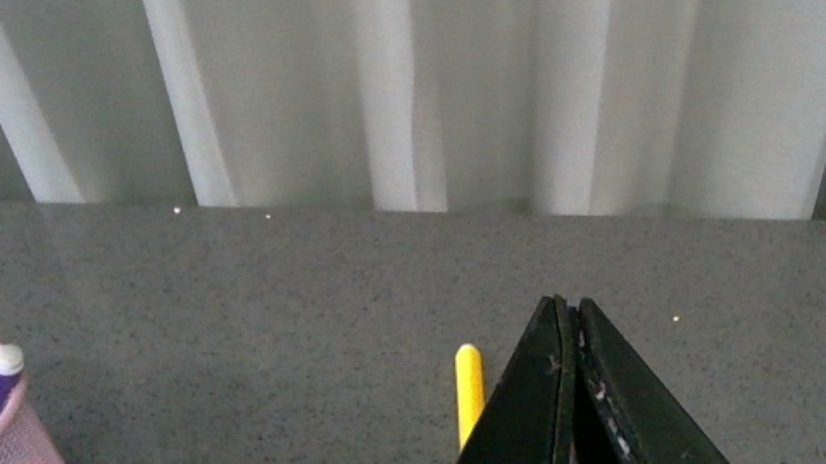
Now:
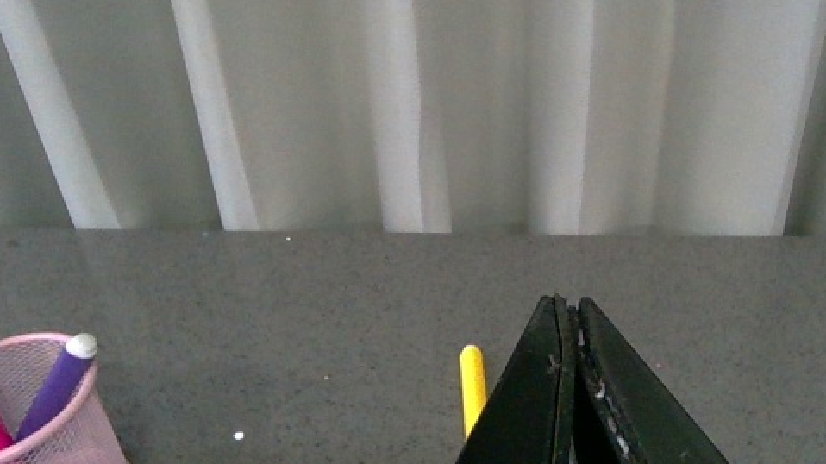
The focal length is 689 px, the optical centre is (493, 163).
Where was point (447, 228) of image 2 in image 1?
[443, 207]
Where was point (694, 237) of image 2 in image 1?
[714, 220]
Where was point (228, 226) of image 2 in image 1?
[202, 201]
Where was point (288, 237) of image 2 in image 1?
[268, 214]
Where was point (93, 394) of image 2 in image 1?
[27, 408]
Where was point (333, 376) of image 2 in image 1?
[313, 378]
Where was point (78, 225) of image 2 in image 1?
[38, 198]
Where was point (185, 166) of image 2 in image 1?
[155, 135]
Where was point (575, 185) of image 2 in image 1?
[585, 162]
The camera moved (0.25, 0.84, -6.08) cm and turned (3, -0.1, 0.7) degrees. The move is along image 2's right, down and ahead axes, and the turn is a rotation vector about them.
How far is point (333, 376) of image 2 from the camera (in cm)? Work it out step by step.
Same point in image 1: (313, 378)
Lens distortion: small
Corrected for the turn = (313, 378) rotated by (-3, 0.1, -0.7) degrees = (314, 420)
Shift in y = 420 - 376 = 44 px
Pixels from centre = 420 - 163 = 257 px
Depth = (focal length × move down - pixels from centre × move ahead) / shift = (689 × 0.84 - 257 × (-6.08)) / 44 = (578.76 - (-1562.56)) / 44 = 2141.32 / 44 = 48.7 cm
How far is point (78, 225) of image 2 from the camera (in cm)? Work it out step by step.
Same point in image 1: (38, 198)
Lens distortion: small
Corrected for the turn = (38, 198) rotated by (-3, 0.1, -0.7) degrees = (38, 240)
Shift in x = 38 - 78 = -40 px
Pixels from centre = 38 - 493 = -455 px
Depth = (focal length × move right - pixels from centre × move ahead) / shift = (689 × 0.25 - (-455) × (-6.08)) / (-40) = (172.25 - 2766.4) / (-40) = -2594.15 / (-40) = 64.9 cm
